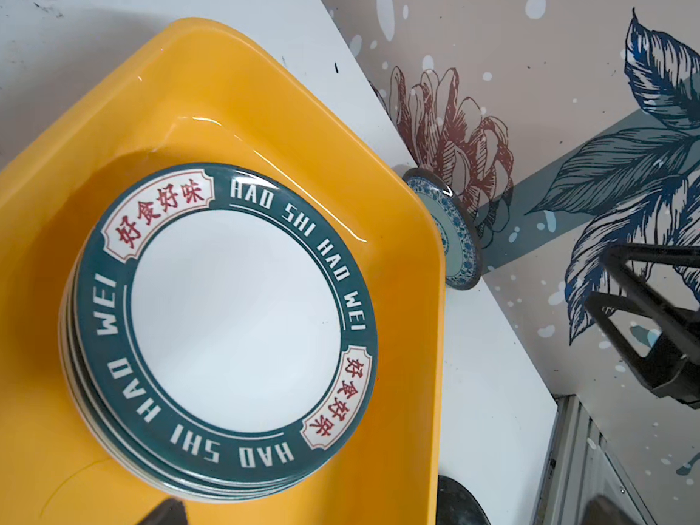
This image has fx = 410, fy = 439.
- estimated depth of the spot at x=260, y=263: 28.3 centimeters
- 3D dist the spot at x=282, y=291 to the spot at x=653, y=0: 44.7 centimeters
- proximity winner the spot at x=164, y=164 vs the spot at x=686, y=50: the spot at x=164, y=164
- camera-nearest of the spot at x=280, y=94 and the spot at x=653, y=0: the spot at x=280, y=94
